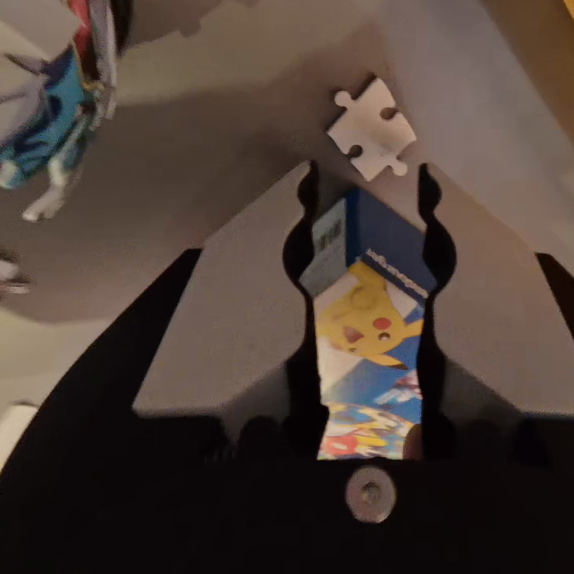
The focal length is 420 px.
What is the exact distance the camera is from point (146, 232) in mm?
194

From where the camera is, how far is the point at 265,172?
166 millimetres

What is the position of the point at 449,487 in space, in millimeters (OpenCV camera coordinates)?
(20, 24, 53)

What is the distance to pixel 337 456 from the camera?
0.22 metres

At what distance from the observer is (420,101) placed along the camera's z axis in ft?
0.44

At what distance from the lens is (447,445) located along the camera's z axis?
0.544 ft

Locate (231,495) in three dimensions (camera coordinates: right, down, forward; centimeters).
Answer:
(-0.5, 2.3, 5.7)

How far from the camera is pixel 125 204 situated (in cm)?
18.4

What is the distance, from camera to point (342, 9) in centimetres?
11.8

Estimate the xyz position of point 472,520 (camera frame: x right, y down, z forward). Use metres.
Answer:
(0.022, 0.026, 0.050)

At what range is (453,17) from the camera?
0.11 m

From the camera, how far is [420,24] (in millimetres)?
117
